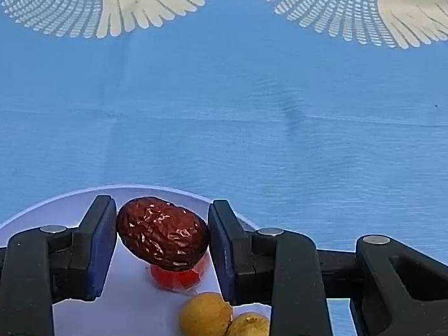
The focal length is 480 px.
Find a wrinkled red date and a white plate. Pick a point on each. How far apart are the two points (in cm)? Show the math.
Wrinkled red date: at (161, 233), depth: about 12.7 cm
White plate: at (133, 308), depth: about 25.2 cm
Difference in the image plane: about 8.3 cm
Depth difference = 25.2 - 12.7 = 12.5 cm
Straight-line distance = sqrt(difference in the image plane^2 + depth difference^2) = sqrt(8.3^2 + 12.5^2) = 15.0 cm
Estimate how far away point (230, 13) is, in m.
0.489
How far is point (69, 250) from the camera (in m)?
0.102
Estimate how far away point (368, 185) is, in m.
0.310
